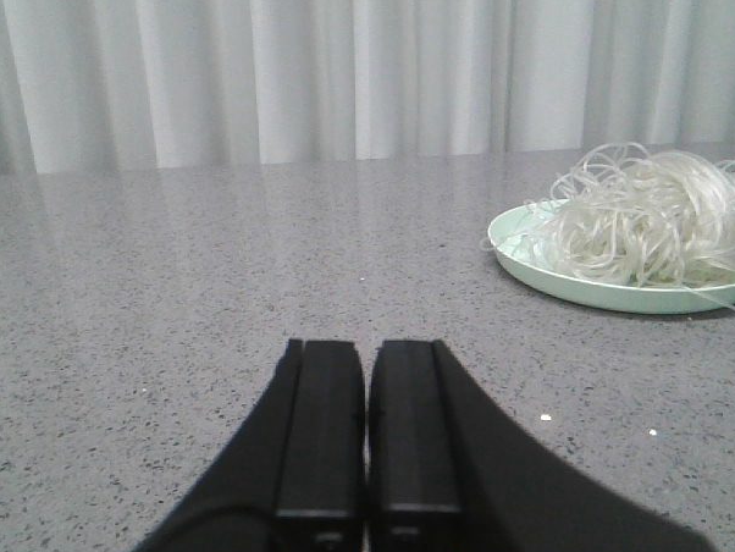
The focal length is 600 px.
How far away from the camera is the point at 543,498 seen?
69 mm

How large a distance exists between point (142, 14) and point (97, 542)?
65.5 cm

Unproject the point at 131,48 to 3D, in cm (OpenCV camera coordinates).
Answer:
(-29.1, -28.1, 73.0)

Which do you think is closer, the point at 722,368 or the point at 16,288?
the point at 722,368

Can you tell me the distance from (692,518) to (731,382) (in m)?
0.100

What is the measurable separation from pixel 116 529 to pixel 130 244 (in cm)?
32.5

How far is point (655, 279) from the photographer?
1.163ft

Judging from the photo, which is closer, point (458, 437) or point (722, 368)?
point (458, 437)

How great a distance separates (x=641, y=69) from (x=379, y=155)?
0.365 meters

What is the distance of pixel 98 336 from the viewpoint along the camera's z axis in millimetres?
358

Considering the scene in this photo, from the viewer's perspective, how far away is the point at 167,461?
10.11 inches

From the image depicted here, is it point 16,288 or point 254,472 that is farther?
point 16,288

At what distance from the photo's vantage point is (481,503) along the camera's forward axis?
71 mm

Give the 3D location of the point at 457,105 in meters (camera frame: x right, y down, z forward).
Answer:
(0.118, -0.223, 0.774)

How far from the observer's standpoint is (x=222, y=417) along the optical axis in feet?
0.926

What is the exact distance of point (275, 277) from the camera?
42.9 centimetres

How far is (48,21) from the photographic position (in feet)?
2.328

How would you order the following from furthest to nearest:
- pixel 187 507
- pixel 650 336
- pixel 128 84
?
pixel 128 84
pixel 650 336
pixel 187 507

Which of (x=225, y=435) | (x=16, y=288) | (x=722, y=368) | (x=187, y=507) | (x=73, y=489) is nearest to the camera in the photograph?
(x=187, y=507)

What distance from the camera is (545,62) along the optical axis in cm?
76.3

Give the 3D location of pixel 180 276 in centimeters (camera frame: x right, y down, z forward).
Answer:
(-13.6, 0.0, 43.8)

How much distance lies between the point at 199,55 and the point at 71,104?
0.570ft

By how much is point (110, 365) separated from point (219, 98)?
1.732 feet
